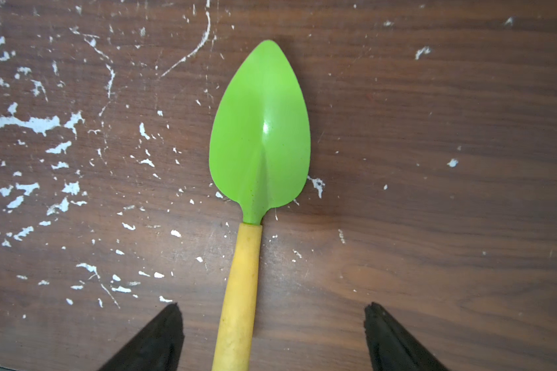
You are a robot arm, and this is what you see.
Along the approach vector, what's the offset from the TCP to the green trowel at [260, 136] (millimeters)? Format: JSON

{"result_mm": 85}

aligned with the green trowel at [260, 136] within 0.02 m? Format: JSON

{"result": false}

